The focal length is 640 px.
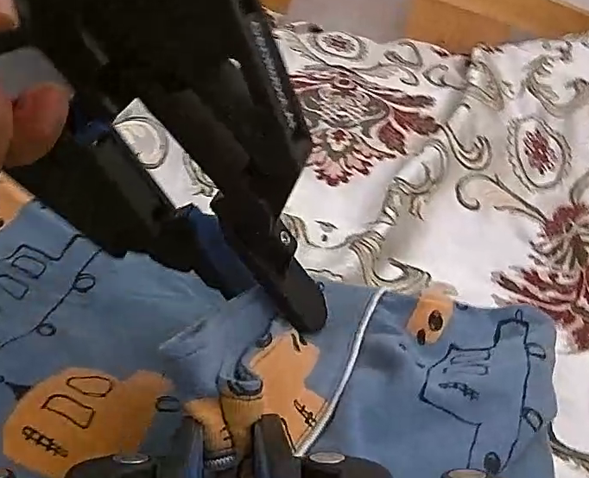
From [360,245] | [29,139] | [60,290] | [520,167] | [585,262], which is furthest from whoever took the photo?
[520,167]

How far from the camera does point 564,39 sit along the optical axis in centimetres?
65.3

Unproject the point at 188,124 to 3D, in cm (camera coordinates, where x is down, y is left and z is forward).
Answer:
(-3.4, 3.1, 18.8)

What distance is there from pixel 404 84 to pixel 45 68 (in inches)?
19.38

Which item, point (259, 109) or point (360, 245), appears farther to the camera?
point (360, 245)

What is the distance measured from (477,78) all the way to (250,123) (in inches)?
16.38

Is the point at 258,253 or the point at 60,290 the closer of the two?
the point at 258,253

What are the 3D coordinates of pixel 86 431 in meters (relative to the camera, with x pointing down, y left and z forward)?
(0.060, 0.064, 0.187)

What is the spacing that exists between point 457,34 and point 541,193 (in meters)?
0.338

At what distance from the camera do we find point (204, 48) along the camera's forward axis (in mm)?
169

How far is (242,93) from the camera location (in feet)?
0.593

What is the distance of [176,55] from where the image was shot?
0.563ft

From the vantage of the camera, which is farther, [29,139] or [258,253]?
[258,253]

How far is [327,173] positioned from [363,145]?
40 mm

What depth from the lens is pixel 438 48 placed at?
0.713 metres

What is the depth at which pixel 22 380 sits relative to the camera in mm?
200

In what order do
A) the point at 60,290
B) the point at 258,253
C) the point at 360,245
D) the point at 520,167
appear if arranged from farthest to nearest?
the point at 520,167, the point at 360,245, the point at 60,290, the point at 258,253

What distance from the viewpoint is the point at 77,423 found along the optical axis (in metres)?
0.189

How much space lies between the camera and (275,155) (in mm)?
189

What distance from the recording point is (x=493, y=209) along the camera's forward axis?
45.0 centimetres

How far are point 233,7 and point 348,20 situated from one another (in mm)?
636

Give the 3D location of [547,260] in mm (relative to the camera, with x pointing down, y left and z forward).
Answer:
(12, -169, 406)

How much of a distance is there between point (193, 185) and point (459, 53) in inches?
17.04
